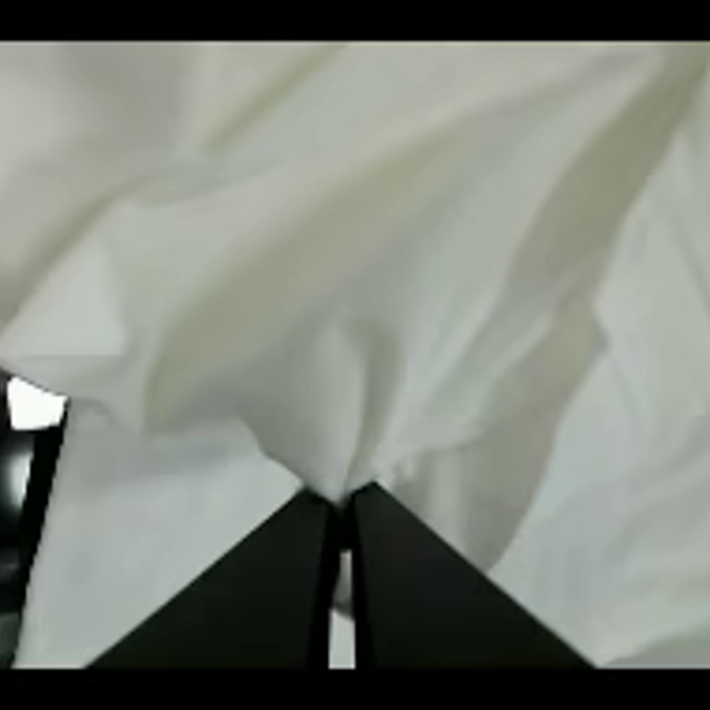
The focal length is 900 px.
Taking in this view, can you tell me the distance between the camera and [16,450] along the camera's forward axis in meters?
0.221

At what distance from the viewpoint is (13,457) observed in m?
0.222

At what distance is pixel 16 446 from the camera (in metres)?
0.221

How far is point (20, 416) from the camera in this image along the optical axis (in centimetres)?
21.7

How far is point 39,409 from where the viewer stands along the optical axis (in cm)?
21.8

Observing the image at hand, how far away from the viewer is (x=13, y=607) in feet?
0.802

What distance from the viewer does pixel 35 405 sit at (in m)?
0.217
